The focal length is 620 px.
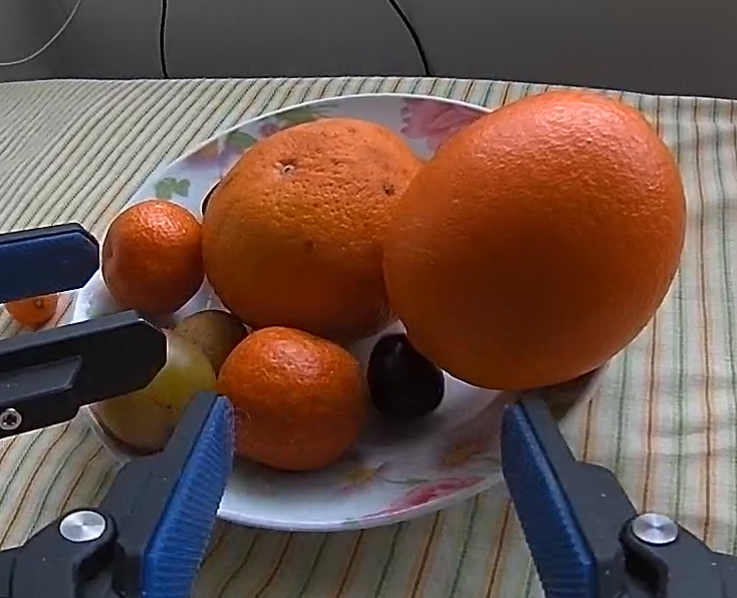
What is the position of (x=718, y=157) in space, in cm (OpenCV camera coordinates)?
(15.4, -5.9, 23.4)

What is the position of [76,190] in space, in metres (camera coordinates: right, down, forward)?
(-0.155, -0.056, 0.299)

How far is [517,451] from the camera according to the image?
0.106 metres

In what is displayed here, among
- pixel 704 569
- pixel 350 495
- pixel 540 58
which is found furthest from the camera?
pixel 540 58

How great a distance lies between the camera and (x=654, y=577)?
7.1 centimetres

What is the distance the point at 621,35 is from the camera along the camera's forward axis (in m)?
0.414

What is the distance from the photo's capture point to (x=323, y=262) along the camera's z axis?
0.161m

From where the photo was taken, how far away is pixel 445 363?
14.2cm

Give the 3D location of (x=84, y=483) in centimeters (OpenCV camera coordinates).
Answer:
(-9.2, 6.1, 18.0)

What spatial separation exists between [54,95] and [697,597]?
0.452 metres

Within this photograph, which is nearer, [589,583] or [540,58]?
[589,583]

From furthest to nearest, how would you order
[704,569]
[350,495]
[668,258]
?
1. [350,495]
2. [668,258]
3. [704,569]

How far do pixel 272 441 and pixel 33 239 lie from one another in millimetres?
82

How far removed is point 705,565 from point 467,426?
0.303ft

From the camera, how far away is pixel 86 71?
1.997 feet

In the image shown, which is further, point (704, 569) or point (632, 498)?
point (632, 498)

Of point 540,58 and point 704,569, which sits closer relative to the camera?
point 704,569

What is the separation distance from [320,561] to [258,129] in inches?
6.72

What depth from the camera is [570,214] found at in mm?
116

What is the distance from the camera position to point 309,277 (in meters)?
0.162

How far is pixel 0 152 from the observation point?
0.347 metres

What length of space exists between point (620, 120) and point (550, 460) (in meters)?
0.073

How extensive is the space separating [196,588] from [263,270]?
90 millimetres
